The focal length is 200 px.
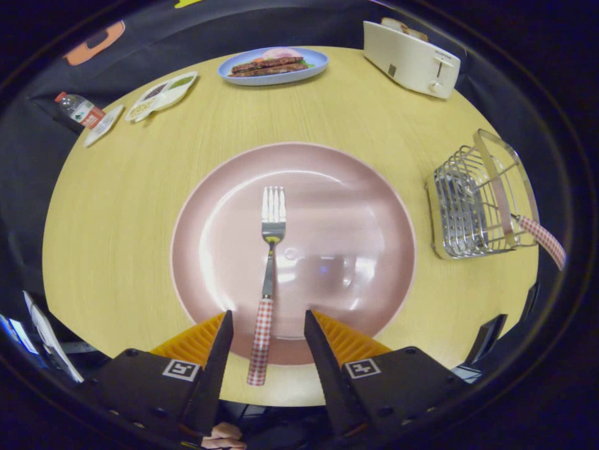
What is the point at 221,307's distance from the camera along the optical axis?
14.5 centimetres

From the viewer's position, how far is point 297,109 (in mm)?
216

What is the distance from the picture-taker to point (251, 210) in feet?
0.568

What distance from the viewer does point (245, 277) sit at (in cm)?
15.7

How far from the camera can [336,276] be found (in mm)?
157

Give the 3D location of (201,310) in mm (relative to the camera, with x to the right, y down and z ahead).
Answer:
(-76, 79, 133)

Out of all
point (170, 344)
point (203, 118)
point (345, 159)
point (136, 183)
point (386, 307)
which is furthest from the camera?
point (203, 118)

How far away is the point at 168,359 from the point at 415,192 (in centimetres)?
24.3

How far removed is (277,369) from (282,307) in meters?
0.077

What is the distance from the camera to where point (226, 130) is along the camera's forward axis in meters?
0.209

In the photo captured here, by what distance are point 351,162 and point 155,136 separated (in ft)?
0.917

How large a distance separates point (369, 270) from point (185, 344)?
0.146 m

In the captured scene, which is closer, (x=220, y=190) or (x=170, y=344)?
(x=170, y=344)

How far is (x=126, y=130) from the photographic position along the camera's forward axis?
0.231 m

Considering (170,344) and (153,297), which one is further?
(153,297)

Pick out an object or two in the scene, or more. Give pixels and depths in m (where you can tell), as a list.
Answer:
- round wooden table [118,219]: 0.182 m
- checked handle [545,239]
- bottle [79,109]
- pink plate [355,206]: 0.171 m
- fork [269,275]: 0.154 m
- white toaster [411,58]

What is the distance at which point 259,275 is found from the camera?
0.518 feet

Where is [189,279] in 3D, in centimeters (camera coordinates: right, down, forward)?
(-8.9, 5.2, 14.2)
